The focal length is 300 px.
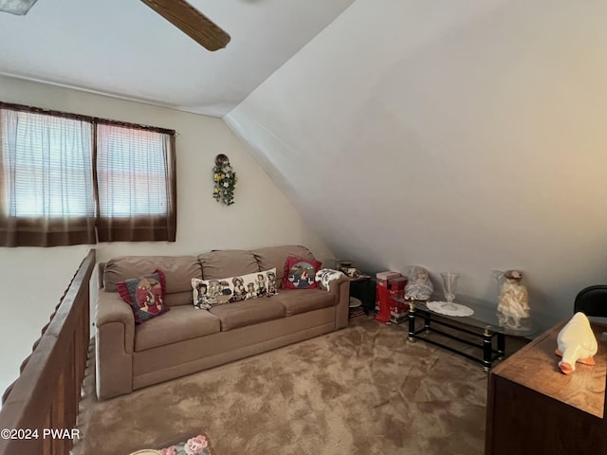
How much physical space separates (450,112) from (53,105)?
3.25 m

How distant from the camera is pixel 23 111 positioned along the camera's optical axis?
99.0 inches

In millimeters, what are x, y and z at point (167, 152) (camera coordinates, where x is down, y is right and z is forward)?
(-811, -1464, 3252)

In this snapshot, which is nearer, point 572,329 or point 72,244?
point 572,329

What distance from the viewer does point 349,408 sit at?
210 cm

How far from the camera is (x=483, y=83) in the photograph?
1.61m

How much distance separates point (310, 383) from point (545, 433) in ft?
5.00

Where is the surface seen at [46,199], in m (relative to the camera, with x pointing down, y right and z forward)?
(-0.24, -2.24, 2.64)

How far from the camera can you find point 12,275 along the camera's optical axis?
2.58 metres

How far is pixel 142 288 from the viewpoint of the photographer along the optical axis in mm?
2596

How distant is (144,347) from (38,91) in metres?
2.38

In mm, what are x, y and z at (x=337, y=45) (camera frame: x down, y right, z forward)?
(-1128, 209, 1878)

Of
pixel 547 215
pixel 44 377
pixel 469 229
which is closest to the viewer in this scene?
pixel 44 377

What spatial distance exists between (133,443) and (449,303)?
9.59 ft

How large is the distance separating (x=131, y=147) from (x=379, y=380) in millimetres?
3177

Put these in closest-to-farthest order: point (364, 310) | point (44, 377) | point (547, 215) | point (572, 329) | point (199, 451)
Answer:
1. point (44, 377)
2. point (199, 451)
3. point (572, 329)
4. point (547, 215)
5. point (364, 310)

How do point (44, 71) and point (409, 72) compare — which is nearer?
point (409, 72)

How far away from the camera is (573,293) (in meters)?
2.55

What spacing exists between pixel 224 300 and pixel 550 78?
9.48ft

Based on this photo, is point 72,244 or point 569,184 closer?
point 569,184

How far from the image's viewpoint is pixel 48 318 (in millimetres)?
2766

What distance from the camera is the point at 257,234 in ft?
13.3

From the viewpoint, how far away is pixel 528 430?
129 centimetres
